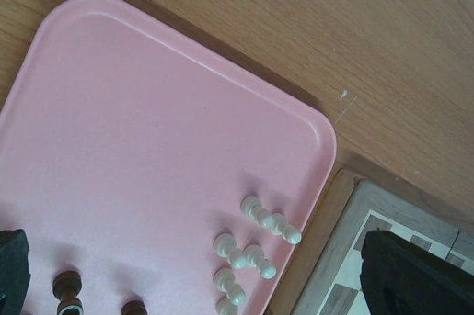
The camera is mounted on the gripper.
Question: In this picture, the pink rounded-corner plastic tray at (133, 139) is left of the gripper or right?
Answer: left

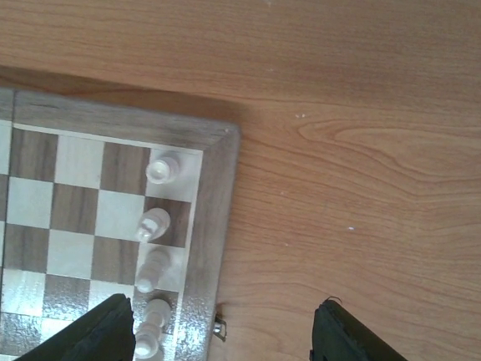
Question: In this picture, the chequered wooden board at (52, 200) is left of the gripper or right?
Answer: left

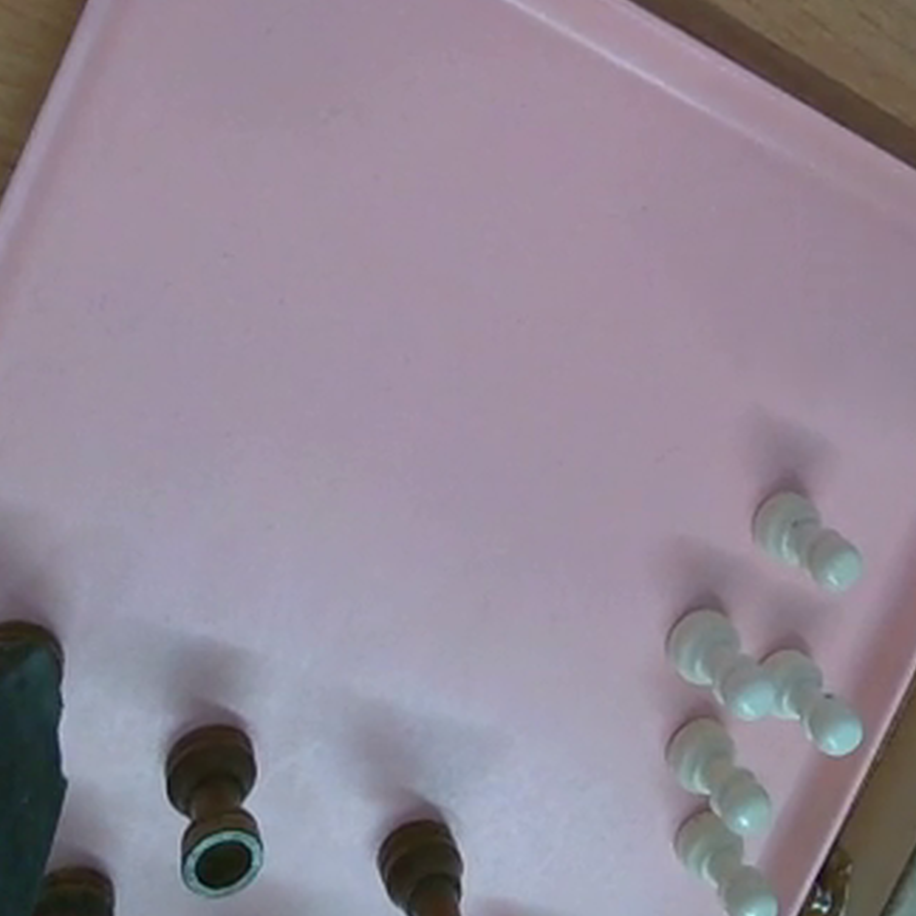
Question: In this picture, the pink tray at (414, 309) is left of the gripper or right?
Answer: left

